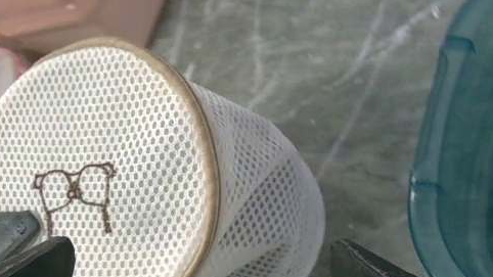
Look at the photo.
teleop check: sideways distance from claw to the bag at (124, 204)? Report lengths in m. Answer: 0.042 m to the left.
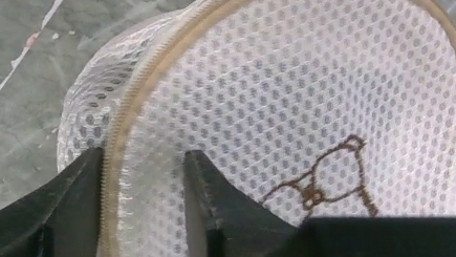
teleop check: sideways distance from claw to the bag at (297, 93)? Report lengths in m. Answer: 0.052 m to the right.
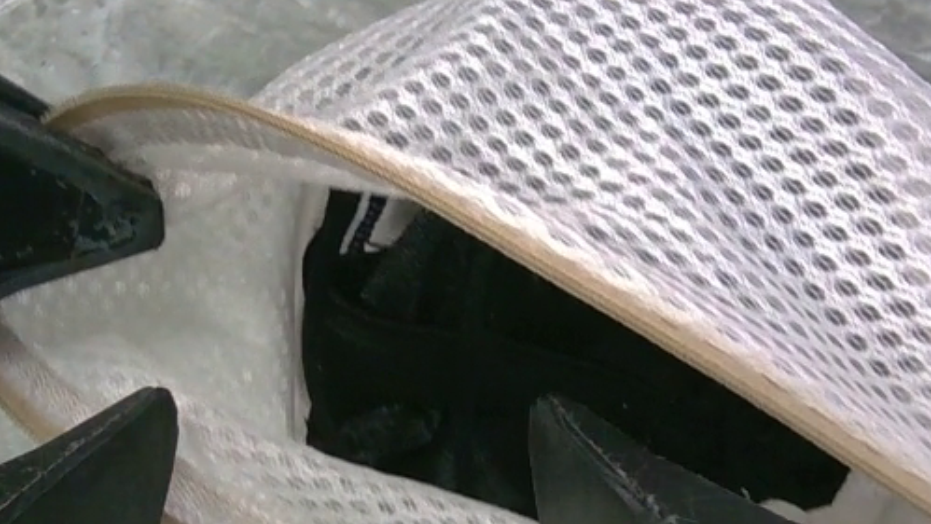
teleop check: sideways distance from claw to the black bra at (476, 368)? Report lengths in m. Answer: 0.026 m to the right.
